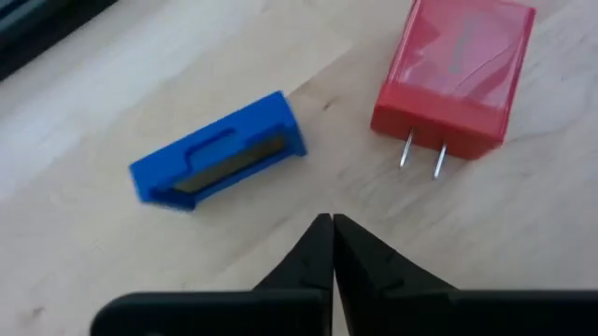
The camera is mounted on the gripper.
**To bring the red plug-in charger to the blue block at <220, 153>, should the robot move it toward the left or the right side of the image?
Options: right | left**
left

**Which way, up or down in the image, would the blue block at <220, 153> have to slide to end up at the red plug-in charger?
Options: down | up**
up

